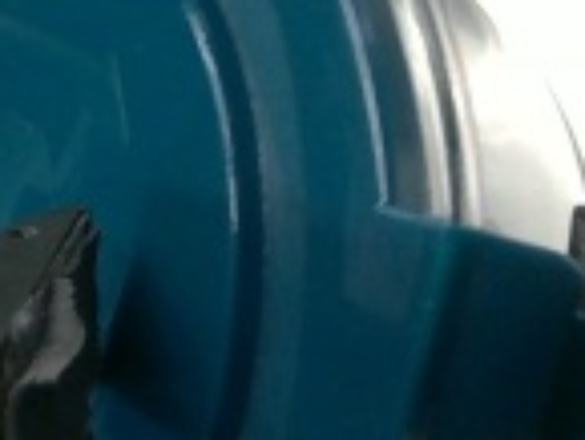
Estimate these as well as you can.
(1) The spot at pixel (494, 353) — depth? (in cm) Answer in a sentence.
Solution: I'd say 6.8 cm.
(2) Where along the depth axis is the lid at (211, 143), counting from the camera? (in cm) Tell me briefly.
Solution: 8.5 cm, roughly.
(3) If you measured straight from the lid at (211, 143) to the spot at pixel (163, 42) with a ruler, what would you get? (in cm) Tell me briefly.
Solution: 1.7 cm or so.
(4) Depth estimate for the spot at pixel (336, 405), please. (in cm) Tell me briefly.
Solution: Roughly 7.0 cm from the viewpoint.
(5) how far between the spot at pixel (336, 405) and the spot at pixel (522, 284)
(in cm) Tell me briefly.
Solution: About 1.7 cm, straight-line.
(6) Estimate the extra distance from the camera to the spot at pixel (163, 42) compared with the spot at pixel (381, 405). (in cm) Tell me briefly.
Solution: Looks like 2.8 cm.
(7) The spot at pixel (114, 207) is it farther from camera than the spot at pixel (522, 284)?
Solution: yes
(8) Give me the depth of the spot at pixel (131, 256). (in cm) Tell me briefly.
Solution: Maybe 9.4 cm.
